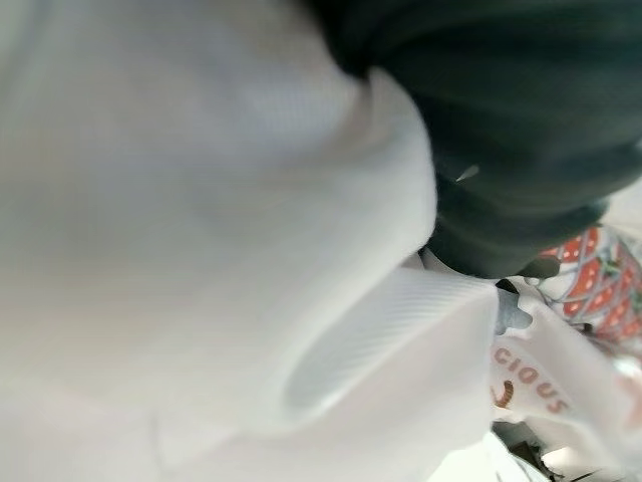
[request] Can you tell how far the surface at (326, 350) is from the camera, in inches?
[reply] 2.7
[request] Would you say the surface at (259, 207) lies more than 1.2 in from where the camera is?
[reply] yep
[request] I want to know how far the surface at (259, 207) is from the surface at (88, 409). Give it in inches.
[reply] 2.2
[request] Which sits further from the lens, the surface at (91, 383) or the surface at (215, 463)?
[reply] surface at (215, 463)
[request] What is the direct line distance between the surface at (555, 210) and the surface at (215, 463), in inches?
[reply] 4.1
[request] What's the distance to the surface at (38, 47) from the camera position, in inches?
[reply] 2.0
